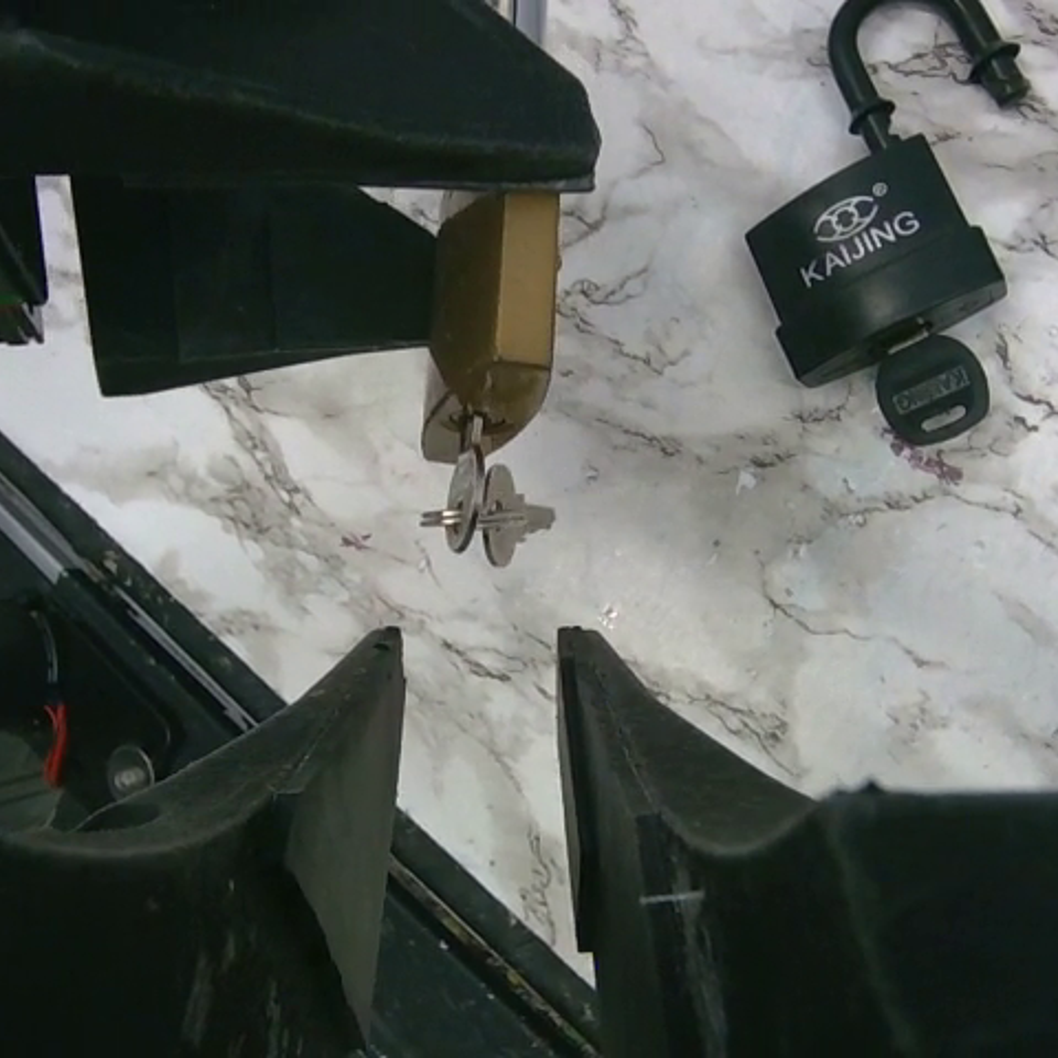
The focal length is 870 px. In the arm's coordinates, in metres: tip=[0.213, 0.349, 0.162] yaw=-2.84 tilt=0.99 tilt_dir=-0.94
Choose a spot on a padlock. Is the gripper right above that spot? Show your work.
Padlock: at (871, 263)
Going straight down, the gripper lands at: (708, 611)
Gap right in the image ≈ 0.055 m
Gap up in the image ≈ 0.094 m
Image right, in the arm's axes = (cos(yaw), sin(yaw)) = (cos(-2.84), sin(-2.84)) = (-0.955, -0.297)
Image up, in the arm's axes = (-sin(yaw), cos(yaw)) = (0.297, -0.955)
Move = gap right * image right + gap up * image up = 0.055 * (-0.955, -0.297) + 0.094 * (0.297, -0.955) = (-0.025, -0.106) m
Goal = tip + move = (0.213, 0.349) + (-0.025, -0.106) = (0.188, 0.243) m
Distance to move = sqrt((-0.025)^2 + (-0.106)^2) = 0.109 m
Lined up (within 0.02 m)? 0.109 >= 0.02, so no
